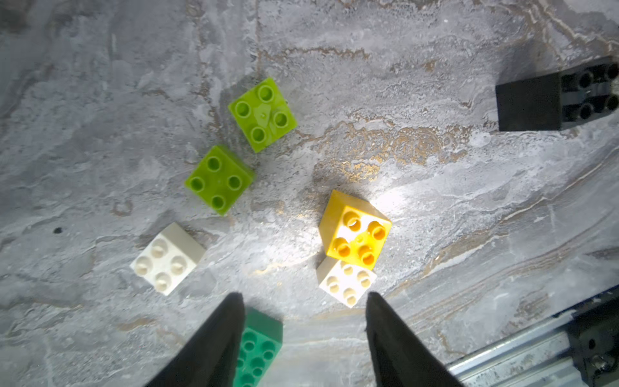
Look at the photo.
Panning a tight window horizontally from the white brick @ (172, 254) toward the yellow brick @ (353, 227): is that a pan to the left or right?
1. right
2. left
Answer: 1
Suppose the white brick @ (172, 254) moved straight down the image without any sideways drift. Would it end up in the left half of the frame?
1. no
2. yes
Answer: 2
